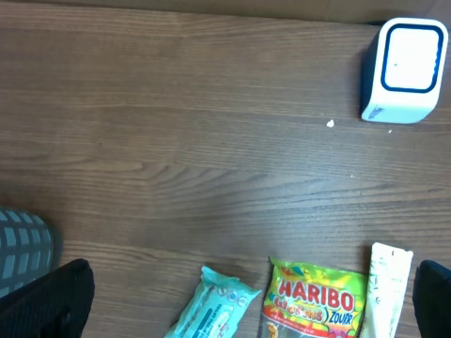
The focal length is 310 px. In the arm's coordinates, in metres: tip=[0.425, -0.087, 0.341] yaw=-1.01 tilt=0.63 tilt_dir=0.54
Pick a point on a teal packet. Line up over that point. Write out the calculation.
Teal packet: at (224, 296)
Spot straight below the gripper: (245, 236)
Gap right in the picture ~ -0.026 m
Gap up in the picture ~ -0.075 m
Picture right, in the arm's axes = (cos(yaw), sin(yaw)) = (cos(-1.01), sin(-1.01)) = (0.532, -0.847)
Picture up, in the arm's axes = (-sin(yaw), cos(yaw)) = (0.847, 0.532)
Move = gap right * picture right + gap up * picture up = -0.026 * (0.532, -0.847) + (-0.075) * (0.847, 0.532) = (-0.077, -0.018) m
New position = tip + move = (0.425, -0.087) + (-0.077, -0.018) = (0.348, -0.105) m
Distance to move = sqrt((-0.077)**2 + (-0.018)**2) = 0.079 m
Already lined up (within 0.02 m)? 0.079 >= 0.02, so no
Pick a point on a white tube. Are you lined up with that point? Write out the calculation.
White tube: at (391, 258)
Spot straight below the gripper: (245, 236)
Gap right in the picture ~ 0.193 m
Gap up in the picture ~ -0.027 m
Picture right, in the arm's axes = (cos(yaw), sin(yaw)) = (cos(-1.01), sin(-1.01)) = (0.532, -0.847)
Picture up, in the arm's axes = (-sin(yaw), cos(yaw)) = (0.847, 0.532)
Move = gap right * picture right + gap up * picture up = 0.193 * (0.532, -0.847) + (-0.027) * (0.847, 0.532) = (0.080, -0.178) m
New position = tip + move = (0.425, -0.087) + (0.080, -0.178) = (0.505, -0.265) m
Distance to move = sqrt(0.080**2 + (-0.178)**2) = 0.195 m
Lined up (within 0.02 m)? 0.195 >= 0.02, so no
